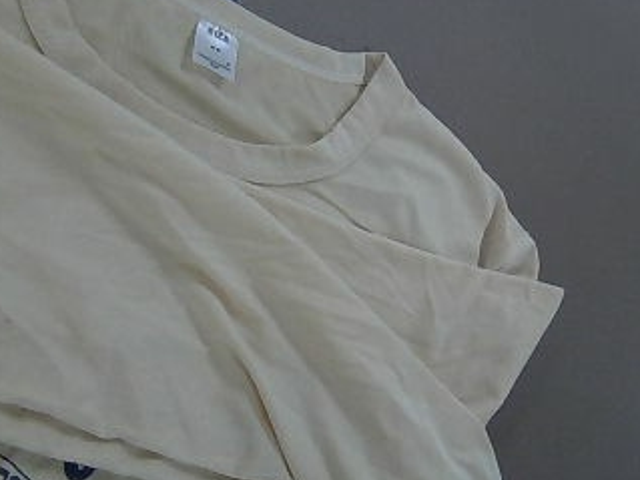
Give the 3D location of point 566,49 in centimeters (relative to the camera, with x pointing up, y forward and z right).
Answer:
(12.0, 57.5, 15.4)

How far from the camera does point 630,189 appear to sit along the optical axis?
59.1 centimetres

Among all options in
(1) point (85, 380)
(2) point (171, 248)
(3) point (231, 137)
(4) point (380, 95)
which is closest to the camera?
(1) point (85, 380)

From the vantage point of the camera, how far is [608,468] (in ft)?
1.740

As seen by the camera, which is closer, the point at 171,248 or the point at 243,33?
the point at 171,248

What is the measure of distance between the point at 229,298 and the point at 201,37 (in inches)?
4.52

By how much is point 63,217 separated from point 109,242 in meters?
0.020

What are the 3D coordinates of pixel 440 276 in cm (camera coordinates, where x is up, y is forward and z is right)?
(-1.8, 46.5, 6.0)

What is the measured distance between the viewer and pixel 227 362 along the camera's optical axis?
15.62 inches

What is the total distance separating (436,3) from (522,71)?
72 mm

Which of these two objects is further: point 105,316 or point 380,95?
point 380,95

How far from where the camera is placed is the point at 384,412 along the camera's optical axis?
0.423m

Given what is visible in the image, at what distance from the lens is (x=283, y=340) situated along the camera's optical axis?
0.411 m

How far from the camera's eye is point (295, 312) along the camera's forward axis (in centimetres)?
41.7

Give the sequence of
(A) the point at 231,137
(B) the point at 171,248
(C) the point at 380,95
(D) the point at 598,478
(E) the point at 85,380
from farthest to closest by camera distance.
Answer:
(D) the point at 598,478, (C) the point at 380,95, (A) the point at 231,137, (B) the point at 171,248, (E) the point at 85,380

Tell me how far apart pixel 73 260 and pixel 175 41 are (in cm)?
10.7

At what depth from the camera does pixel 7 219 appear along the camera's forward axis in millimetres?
354

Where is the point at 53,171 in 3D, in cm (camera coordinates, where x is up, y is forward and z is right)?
(2.5, 36.8, -9.9)

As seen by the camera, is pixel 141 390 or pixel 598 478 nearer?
pixel 141 390

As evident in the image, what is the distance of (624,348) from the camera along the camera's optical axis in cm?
55.9

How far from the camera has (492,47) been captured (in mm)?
534

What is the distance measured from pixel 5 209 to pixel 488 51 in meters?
0.290

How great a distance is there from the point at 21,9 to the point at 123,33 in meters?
0.041
